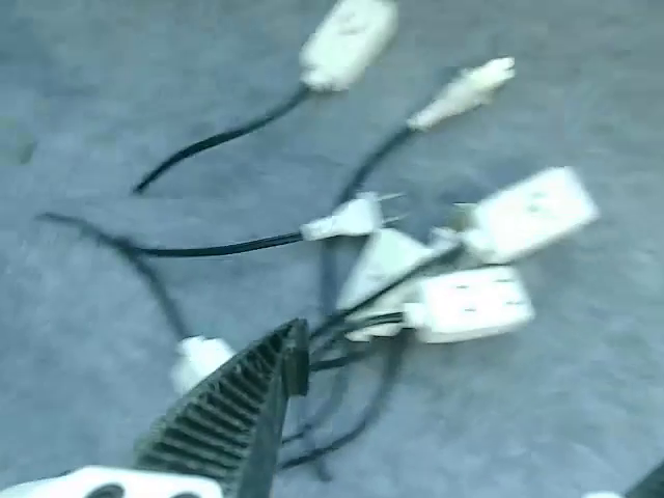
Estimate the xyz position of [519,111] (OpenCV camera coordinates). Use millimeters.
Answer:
(93, -74, 251)

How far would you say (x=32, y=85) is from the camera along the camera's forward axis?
1.035ft

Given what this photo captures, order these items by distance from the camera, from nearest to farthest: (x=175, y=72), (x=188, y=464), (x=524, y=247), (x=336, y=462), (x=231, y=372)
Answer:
(x=188, y=464)
(x=231, y=372)
(x=524, y=247)
(x=336, y=462)
(x=175, y=72)

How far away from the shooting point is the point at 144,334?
0.282 m

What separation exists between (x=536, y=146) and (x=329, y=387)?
17.0 cm

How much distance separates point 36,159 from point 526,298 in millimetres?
315

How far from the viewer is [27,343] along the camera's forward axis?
29.6 cm

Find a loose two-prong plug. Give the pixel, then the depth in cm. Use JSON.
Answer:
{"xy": [462, 91], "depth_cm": 24.8}

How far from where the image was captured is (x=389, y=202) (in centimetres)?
26.0

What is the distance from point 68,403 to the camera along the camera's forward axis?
286 mm

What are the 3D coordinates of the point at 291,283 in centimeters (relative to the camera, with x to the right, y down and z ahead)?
(-3.1, 2.0, 26.7)

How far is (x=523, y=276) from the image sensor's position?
0.797ft

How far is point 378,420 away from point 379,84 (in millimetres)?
187

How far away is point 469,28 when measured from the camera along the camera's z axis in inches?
10.28

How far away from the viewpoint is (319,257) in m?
0.266

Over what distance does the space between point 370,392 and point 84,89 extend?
0.265m

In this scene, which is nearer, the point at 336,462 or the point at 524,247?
the point at 524,247

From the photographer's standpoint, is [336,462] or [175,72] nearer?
[336,462]
